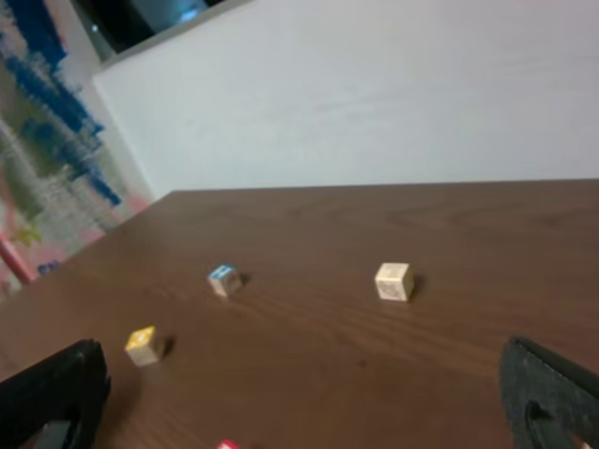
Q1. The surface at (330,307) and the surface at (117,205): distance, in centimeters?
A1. 97.4 centimeters

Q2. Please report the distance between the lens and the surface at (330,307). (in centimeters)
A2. 46.0 centimeters

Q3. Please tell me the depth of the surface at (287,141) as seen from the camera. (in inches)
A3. 31.7 inches

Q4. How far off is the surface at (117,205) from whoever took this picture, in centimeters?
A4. 122.3 centimeters

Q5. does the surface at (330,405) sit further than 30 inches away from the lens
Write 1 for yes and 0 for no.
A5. 0

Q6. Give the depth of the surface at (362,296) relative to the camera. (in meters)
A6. 0.459 meters

